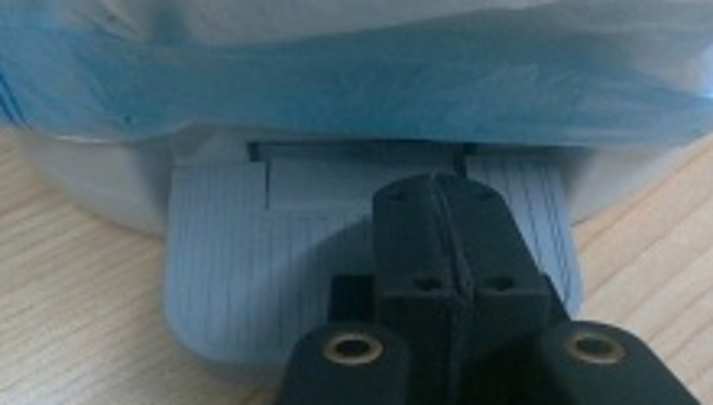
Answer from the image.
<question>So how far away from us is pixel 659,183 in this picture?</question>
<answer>I'd say 15.7 cm.</answer>
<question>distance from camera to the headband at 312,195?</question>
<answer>I can't find the headband in this picture.</answer>
